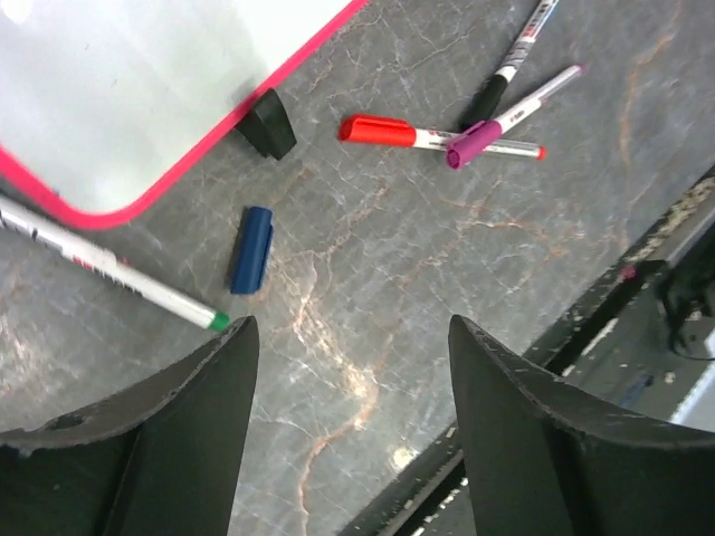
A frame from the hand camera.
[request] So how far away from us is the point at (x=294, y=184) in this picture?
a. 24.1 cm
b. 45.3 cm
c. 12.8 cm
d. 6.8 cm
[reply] a. 24.1 cm
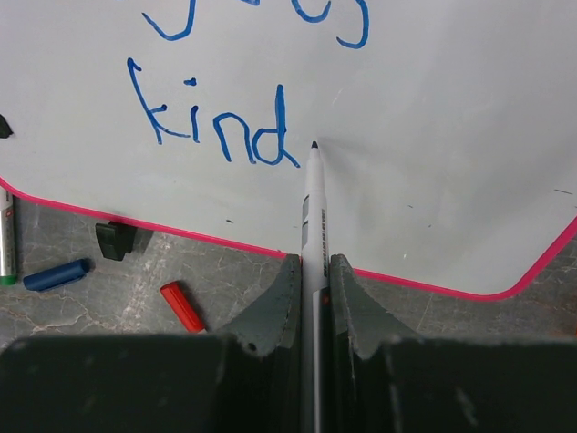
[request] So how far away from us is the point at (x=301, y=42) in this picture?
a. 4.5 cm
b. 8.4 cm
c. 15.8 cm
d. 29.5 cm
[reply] c. 15.8 cm
